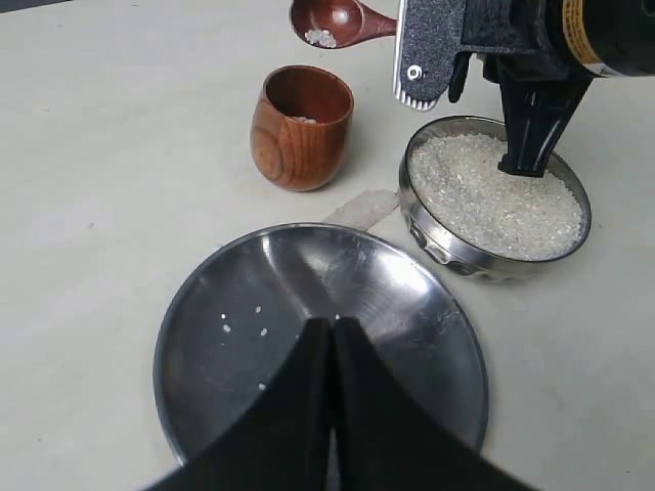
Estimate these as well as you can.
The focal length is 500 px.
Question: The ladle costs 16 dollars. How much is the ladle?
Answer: The ladle costs 16 dollars.

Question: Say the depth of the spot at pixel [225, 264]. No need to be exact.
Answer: ~13 inches

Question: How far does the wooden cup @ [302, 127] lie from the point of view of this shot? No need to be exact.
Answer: ~13 inches

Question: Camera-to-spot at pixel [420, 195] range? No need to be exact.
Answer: ~14 inches

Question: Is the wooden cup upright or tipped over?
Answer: The wooden cup is standing upright.

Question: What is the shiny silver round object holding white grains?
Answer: It is a metal bowl.

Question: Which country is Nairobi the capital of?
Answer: Kenya

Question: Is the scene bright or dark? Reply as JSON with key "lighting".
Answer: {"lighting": "bright"}

